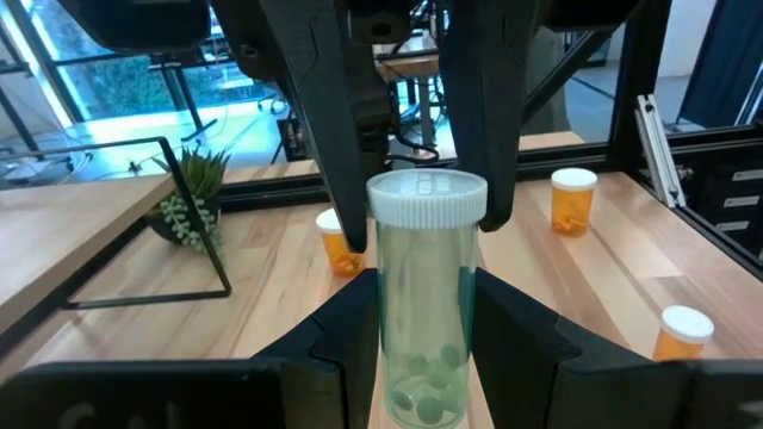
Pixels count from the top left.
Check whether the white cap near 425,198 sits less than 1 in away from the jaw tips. no
